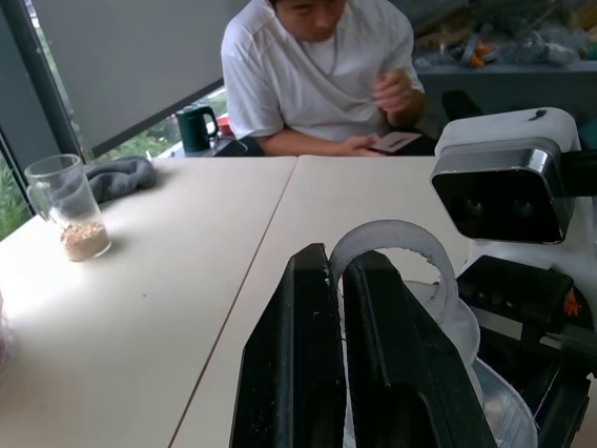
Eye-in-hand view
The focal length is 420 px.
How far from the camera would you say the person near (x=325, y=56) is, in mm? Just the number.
947

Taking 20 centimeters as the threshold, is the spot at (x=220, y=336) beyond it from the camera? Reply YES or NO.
YES

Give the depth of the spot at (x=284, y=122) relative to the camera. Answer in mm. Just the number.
1029

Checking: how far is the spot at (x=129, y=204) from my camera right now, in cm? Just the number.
62.9

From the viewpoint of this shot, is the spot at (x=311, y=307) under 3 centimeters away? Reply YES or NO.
NO

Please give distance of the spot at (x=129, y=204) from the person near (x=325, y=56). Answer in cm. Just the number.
57.3

